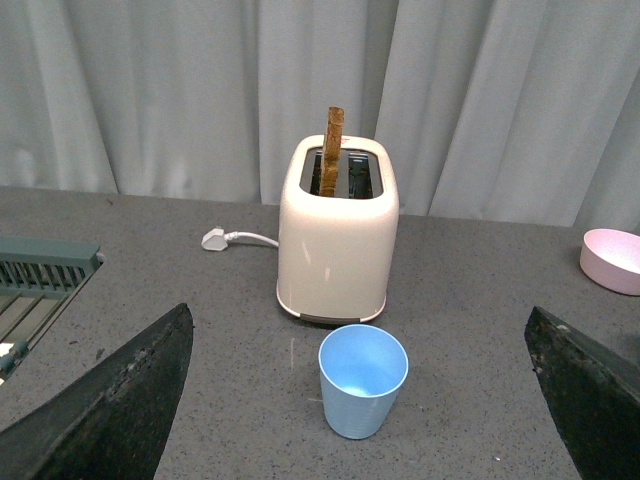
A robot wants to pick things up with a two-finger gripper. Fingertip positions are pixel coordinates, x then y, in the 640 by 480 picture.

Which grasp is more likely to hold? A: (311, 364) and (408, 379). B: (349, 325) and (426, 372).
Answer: A

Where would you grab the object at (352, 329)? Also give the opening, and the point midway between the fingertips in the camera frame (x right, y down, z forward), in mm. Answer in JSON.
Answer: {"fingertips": [[311, 366], [410, 387]], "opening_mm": 90, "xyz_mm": [36, 118, 359]}

